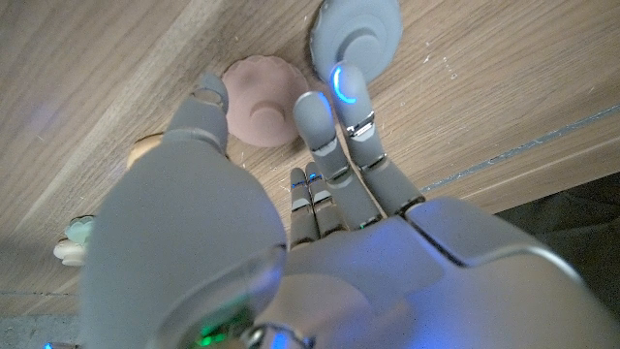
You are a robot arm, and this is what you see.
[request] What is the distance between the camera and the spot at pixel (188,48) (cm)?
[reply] 14.1 cm.
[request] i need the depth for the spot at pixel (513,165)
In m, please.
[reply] 0.330 m.
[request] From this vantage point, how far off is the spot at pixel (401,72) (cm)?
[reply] 17.8 cm.
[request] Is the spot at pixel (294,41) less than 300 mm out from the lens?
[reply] Yes.
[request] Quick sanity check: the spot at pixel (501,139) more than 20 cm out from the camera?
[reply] Yes.
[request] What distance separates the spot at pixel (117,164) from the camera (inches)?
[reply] 8.2 in.
